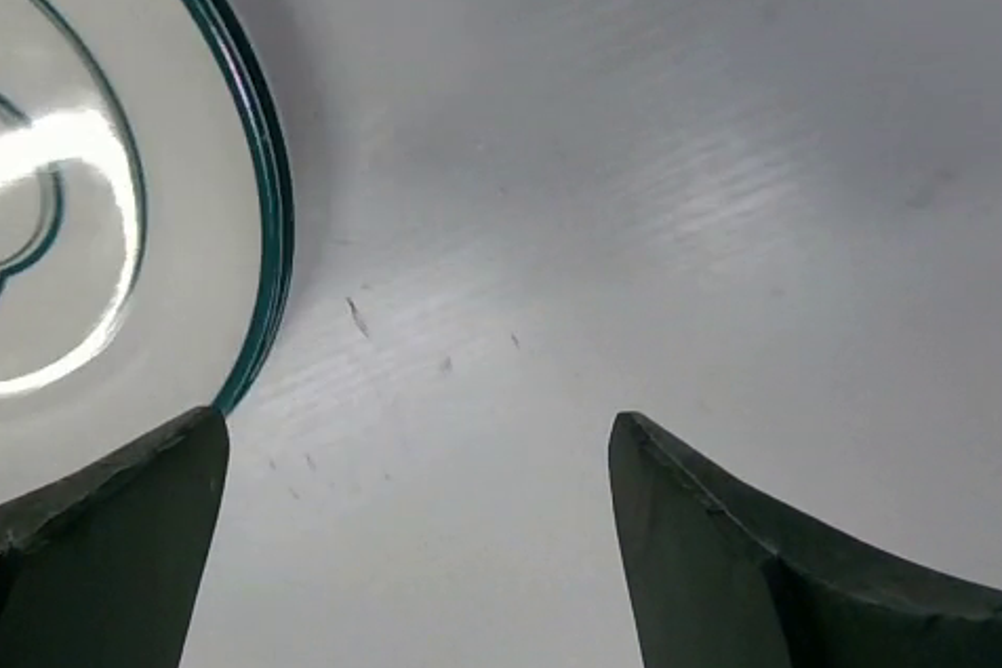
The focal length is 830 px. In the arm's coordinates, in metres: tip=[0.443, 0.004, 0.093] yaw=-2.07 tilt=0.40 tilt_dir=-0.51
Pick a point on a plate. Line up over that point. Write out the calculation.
Plate: at (22, 188)
Where the gripper would land: (424, 278)
Gap right in the picture ≈ -0.090 m
Gap up in the picture ≈ 0.028 m
Picture right, in the arm's axes = (cos(yaw), sin(yaw)) = (cos(-2.07), sin(-2.07)) = (-0.479, -0.878)
Picture up, in the arm's axes = (-sin(yaw), cos(yaw)) = (0.878, -0.479)
Move = gap right × picture right + gap up × picture up = -0.090 × (-0.479, -0.878) + 0.028 × (0.878, -0.479) = (0.068, 0.066) m
New position = tip + move = (0.443, 0.004) + (0.068, 0.066) = (0.511, 0.070) m
Distance to move = √(0.068² + 0.066²) = 0.095 m
Lined up already (within 0.02 m)? 0.095 ≥ 0.02, so no
